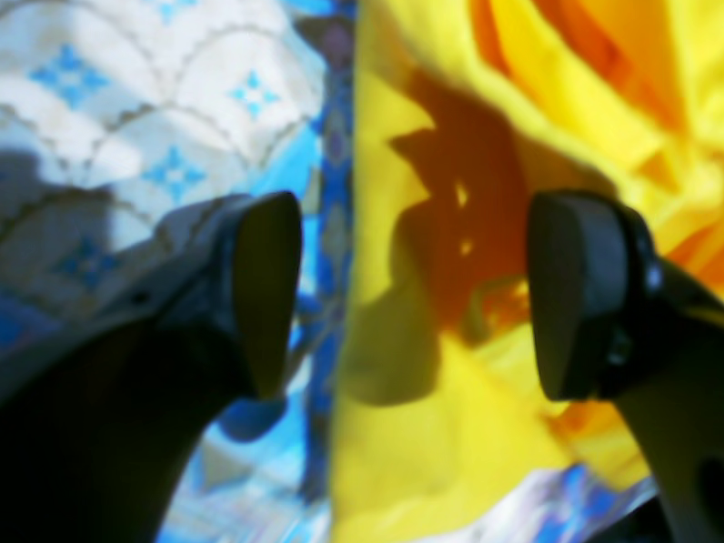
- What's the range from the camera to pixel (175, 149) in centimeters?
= 12.3
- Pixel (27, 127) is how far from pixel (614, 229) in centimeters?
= 11.7
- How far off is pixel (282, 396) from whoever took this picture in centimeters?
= 14.8
